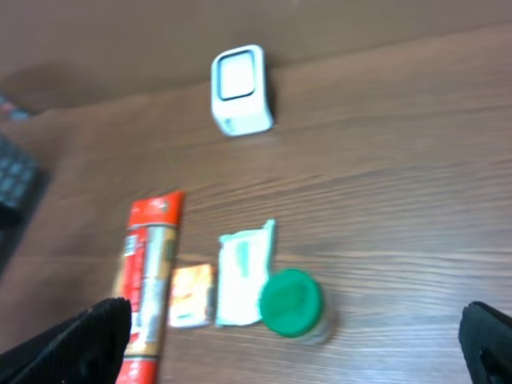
**What's the forward offset of the green-lidded jar from the fingertips along the tool axis, in millimetres? A rough figure will do.**
184 mm.

